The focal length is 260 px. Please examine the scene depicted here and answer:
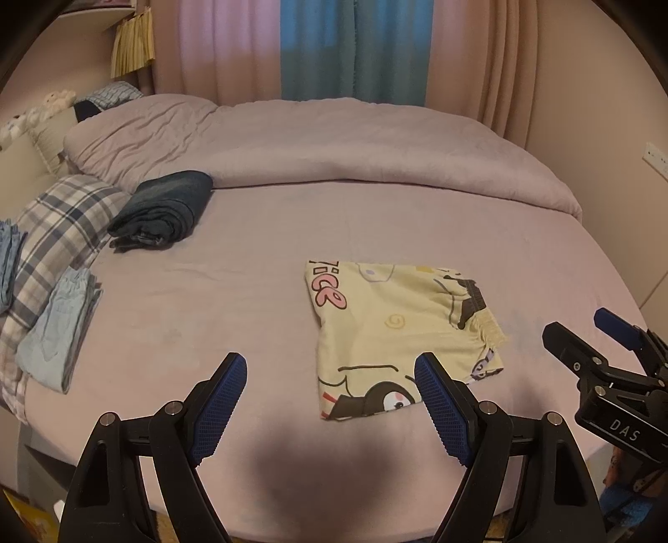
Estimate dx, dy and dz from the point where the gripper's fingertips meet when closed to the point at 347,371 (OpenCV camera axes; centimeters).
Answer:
(1.5, 6.2, 14.1)

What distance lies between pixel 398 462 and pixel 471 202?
23.43 inches

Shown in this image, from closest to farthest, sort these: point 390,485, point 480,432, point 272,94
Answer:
point 480,432 → point 390,485 → point 272,94

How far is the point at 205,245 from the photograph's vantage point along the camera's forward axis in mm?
439

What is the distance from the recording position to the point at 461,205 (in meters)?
0.551

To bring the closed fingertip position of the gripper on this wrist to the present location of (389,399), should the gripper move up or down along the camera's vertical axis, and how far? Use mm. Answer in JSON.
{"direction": "down", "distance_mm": 88}

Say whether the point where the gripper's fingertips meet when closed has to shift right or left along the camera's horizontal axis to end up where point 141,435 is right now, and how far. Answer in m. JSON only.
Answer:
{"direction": "left", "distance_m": 0.067}

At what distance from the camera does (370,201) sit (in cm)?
54.5

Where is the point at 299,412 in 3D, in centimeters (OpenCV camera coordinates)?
(-3.7, 13.5, 24.5)

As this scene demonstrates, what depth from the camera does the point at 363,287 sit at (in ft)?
1.131

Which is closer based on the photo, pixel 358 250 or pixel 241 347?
pixel 241 347

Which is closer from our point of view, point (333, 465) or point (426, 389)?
point (426, 389)

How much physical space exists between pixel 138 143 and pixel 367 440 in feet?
3.326

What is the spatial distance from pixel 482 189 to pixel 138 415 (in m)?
0.852

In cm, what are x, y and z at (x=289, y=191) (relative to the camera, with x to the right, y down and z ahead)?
(-10.6, -21.6, 57.5)

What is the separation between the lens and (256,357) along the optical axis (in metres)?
0.291

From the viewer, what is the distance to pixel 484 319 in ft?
0.933

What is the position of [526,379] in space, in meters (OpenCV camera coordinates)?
(0.255, 0.127, 0.253)

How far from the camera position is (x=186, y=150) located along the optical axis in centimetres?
67.1

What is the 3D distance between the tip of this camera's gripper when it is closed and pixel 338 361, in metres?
0.158

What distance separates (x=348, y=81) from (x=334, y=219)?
100.1cm

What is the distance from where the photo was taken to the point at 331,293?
32.0cm

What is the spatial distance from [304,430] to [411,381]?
4.96 inches

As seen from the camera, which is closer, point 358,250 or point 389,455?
point 389,455

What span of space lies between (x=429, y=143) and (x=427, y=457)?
0.772 metres

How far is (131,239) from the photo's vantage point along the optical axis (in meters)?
0.416

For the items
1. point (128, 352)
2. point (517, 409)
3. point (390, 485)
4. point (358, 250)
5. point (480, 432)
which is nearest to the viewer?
point (480, 432)
